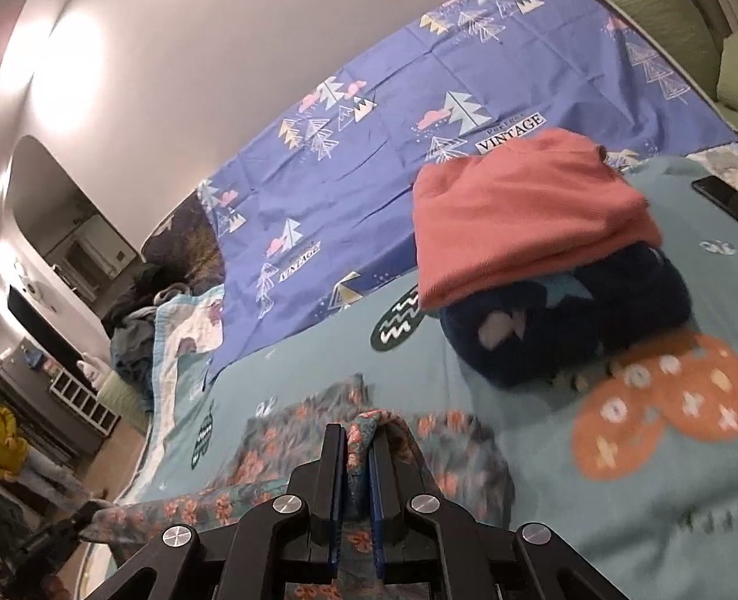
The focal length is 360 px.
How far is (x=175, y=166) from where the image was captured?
133.2 centimetres

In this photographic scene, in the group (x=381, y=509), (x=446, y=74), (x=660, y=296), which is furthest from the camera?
(x=446, y=74)

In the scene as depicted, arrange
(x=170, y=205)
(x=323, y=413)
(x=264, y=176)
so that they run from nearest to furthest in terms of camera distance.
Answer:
(x=323, y=413) < (x=264, y=176) < (x=170, y=205)

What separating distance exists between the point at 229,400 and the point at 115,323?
0.944 m

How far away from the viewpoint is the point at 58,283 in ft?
7.058

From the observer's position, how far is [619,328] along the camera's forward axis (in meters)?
0.210

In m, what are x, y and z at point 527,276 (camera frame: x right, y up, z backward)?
(0.104, 0.018, -0.220)

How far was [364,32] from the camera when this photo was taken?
937 mm

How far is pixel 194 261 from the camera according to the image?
1.310 metres

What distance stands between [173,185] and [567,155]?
5.229ft

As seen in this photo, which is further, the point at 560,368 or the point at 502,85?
the point at 502,85

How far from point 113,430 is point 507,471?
452.3 cm

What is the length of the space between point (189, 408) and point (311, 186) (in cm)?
73.9

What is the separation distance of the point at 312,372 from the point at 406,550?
0.402 meters

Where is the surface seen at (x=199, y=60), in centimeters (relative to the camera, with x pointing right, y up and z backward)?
(-62.0, 93.8, -103.3)

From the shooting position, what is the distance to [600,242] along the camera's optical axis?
20.0 centimetres

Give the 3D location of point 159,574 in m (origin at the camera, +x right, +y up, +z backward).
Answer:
(-0.041, -0.052, -0.045)

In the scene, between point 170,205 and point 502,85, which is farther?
point 170,205

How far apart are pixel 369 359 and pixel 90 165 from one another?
6.278ft

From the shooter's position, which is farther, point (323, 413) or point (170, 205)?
point (170, 205)

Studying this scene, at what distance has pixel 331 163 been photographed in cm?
97.5

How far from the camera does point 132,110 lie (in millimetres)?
1174

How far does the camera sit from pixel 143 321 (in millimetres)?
1167
